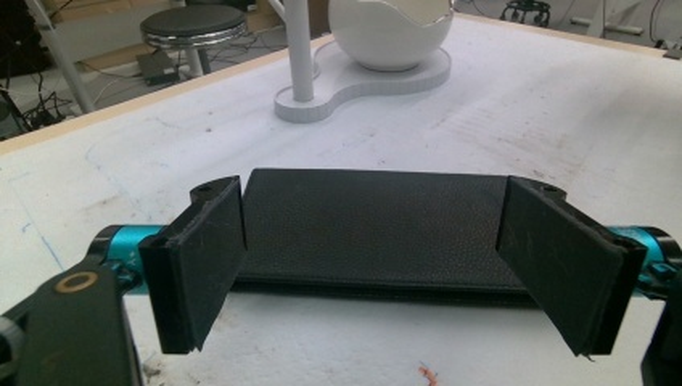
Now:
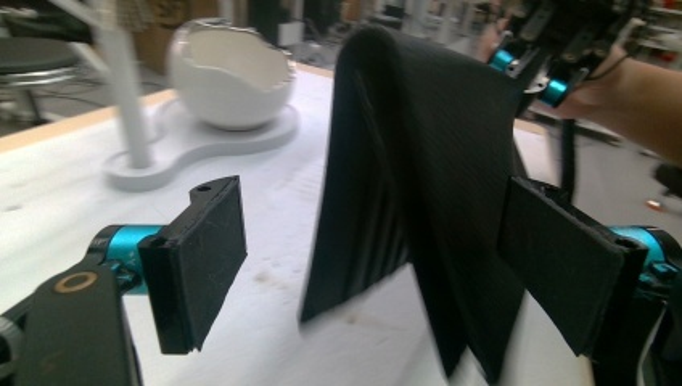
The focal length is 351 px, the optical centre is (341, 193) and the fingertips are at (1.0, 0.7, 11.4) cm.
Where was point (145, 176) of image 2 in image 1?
[309, 108]
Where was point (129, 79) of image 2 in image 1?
[302, 15]
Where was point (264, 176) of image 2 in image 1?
[417, 115]
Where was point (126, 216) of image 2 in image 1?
[293, 143]
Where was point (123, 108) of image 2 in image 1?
[291, 47]
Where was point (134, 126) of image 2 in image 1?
[301, 62]
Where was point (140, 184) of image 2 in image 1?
[304, 115]
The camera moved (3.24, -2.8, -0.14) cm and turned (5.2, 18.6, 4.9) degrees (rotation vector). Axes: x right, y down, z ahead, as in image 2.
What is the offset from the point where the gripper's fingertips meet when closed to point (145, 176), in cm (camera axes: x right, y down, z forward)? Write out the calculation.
Same point in image 1: (309, 108)
Lens distortion: small
Corrected for the turn = (309, 108) rotated by (-5.2, -18.6, -4.9) degrees = (181, 144)
Parallax in x = 181 - 145 = 36 px
Pixels from centre = 181 - 341 = -160 px
Depth = (focal length × move right - pixels from centre × move ahead) / parallax = (351 × 3.24 - (-160) × (-0.14)) / 36 = (1137.24 - 22.4) / 36 = 1114.84 / 36 = 31.0 cm
Right of the camera = (x - centre x) × depth / focal length = (145 - 341) × 31.0 / 351 = -17.3 cm
Down from the camera = (y - centre y) × depth / focal length = (176 - 193) × 31.0 / 351 = -1.5 cm
Offset = (right, down, depth) - fingertips = (-17.3, -1.5, 31.0) - (1.0, 0.7, 11.4) = (-18.3, -2.2, 19.6) cm
Would closing now pinch that exact spot? no
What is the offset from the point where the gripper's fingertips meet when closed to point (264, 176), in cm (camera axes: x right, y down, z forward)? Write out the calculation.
Same point in image 1: (417, 115)
Lens distortion: small
Corrected for the turn = (417, 115) rotated by (-5.2, -18.6, -4.9) degrees = (296, 148)
Parallax in x = 296 - 264 = 32 px
Pixels from centre = 296 - 341 = -45 px
Depth = (focal length × move right - pixels from centre × move ahead) / parallax = (351 × 3.24 - (-45) × (-0.14)) / 32 = (1137.24 - 6.3) / 32 = 1130.94 / 32 = 35.3 cm
Right of the camera = (x - centre x) × depth / focal length = (264 - 341) × 35.3 / 351 = -7.7 cm
Down from the camera = (y - centre y) × depth / focal length = (176 - 193) × 35.3 / 351 = -1.7 cm
Offset = (right, down, depth) - fingertips = (-7.7, -1.7, 35.3) - (1.0, 0.7, 11.4) = (-8.7, -2.4, 23.9) cm
Would closing now pinch that exact spot? no
